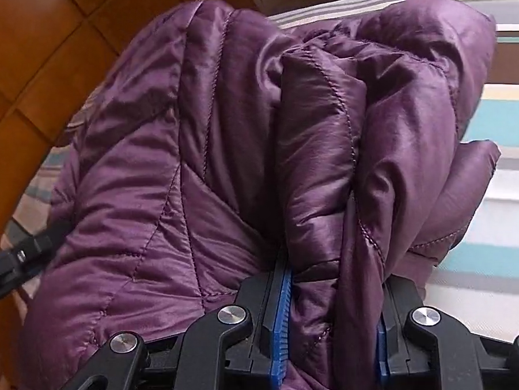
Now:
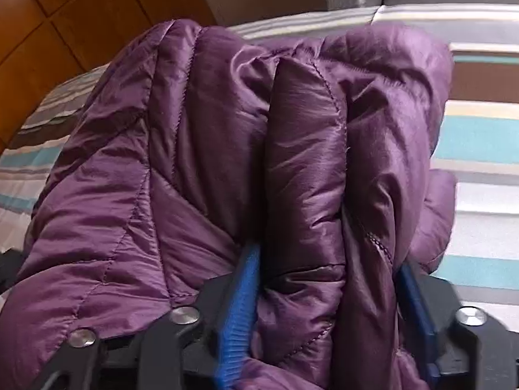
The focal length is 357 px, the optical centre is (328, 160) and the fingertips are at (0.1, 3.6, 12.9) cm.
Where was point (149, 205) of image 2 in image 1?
[180, 201]
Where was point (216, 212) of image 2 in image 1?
[247, 209]
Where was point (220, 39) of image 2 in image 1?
[251, 26]
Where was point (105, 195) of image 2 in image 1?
[135, 188]
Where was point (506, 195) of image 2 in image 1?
out of view
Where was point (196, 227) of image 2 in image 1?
[227, 224]
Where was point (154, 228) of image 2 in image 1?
[185, 224]
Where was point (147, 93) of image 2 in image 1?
[176, 80]
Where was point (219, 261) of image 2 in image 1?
[250, 260]
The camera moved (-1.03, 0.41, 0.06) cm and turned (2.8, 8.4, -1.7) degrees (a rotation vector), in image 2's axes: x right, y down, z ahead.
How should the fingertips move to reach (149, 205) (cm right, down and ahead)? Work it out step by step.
Same point in image 1: (180, 201)
Lens distortion: too large to triangulate
Depth ≈ 12.2 cm
Right of the camera ≈ -6.8 cm
Down from the camera ≈ 1.7 cm
From the fingertips = (right, down, depth) - fingertips = (-6.8, 1.7, 12.2) - (0.1, 3.6, 12.9) = (-6.9, -1.9, -0.7) cm
Between the fingers? no
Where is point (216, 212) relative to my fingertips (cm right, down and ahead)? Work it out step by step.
Same point in image 1: (247, 209)
Lens distortion: small
Corrected for the turn = (247, 209) rotated by (-2.8, -8.4, 1.7) degrees = (187, 226)
Parallax in x = 187 - 216 = -29 px
Pixels from centre = 187 - 328 = -141 px
Depth = (focal length · move right - pixels from centre · move ahead) / parallax = (357 · (-1.03) - (-141) · 0.06) / (-29) = (-367.71 - (-8.46)) / (-29) = -359.25 / (-29) = 12.4 cm
Right of the camera = (x - centre x) · depth / focal length = (216 - 328) · 12.4 / 357 = -3.9 cm
Down from the camera = (y - centre y) · depth / focal length = (212 - 160) · 12.4 / 357 = 1.8 cm
From the fingertips = (right, down, depth) - fingertips = (-3.9, 1.8, 12.4) - (0.1, 3.6, 12.9) = (-4.0, -1.8, -0.5) cm
Between the fingers? no
